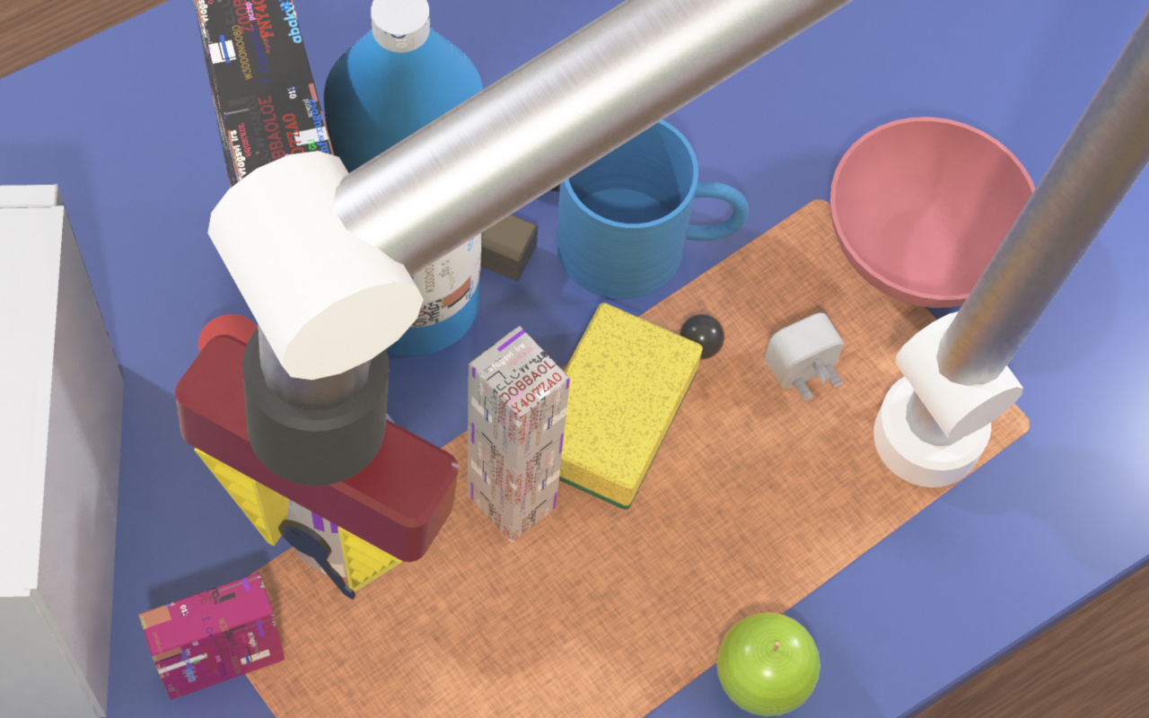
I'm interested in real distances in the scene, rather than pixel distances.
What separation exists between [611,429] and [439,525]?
438mm

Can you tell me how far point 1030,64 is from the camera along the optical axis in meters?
1.43

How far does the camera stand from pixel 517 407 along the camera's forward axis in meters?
1.09

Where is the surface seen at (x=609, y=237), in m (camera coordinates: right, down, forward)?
(0.022, -0.076, 1.261)

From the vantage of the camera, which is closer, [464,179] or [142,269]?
[464,179]

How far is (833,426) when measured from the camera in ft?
4.25

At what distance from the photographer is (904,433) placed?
1257 mm

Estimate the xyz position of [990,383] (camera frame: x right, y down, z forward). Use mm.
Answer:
(242, 14, 1180)

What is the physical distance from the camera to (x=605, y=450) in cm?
123.9

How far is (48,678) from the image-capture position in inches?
43.59

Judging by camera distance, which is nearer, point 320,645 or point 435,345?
point 320,645

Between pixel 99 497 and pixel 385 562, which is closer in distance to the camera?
pixel 385 562

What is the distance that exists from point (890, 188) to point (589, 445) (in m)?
0.29

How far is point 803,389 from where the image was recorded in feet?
4.23

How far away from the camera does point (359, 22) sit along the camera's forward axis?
4.650 feet

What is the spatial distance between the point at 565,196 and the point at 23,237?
0.35 meters

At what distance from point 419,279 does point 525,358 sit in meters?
0.14

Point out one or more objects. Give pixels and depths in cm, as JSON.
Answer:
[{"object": "sponge", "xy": [622, 402], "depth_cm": 125.4}, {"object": "box", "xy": [515, 432], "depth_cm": 110.4}]
